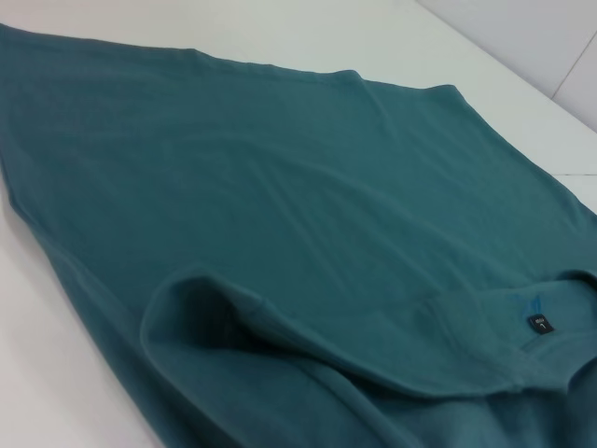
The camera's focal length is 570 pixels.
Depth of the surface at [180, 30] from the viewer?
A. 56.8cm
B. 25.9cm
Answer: A.
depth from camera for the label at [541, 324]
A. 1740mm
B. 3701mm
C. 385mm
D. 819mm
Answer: C.
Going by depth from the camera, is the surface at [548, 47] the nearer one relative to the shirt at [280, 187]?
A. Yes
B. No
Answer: B.
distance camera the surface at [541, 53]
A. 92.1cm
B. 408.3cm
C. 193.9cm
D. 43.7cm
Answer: A.
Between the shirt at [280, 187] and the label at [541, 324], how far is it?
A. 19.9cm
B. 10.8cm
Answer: A.
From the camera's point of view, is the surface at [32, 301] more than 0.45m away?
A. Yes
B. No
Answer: B.
